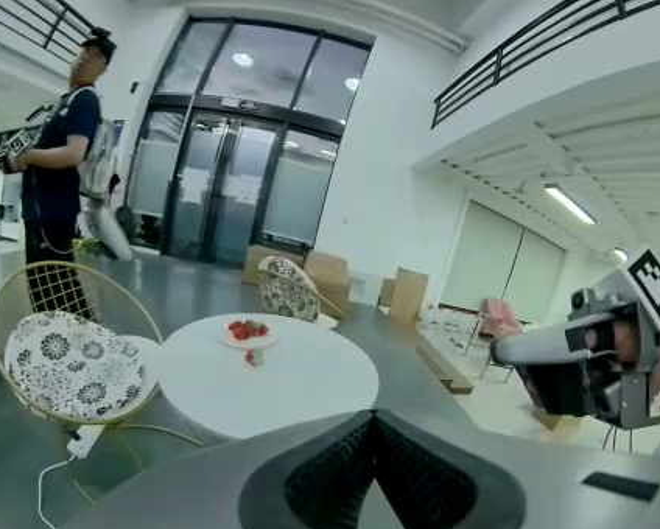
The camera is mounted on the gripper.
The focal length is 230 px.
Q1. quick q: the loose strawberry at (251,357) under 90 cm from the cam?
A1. Yes.

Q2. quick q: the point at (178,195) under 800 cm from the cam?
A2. Yes.

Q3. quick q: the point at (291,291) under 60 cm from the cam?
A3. No.

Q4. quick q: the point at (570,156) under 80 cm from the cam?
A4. No.

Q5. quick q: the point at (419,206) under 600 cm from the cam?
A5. Yes.

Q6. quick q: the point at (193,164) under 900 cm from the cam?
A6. Yes.

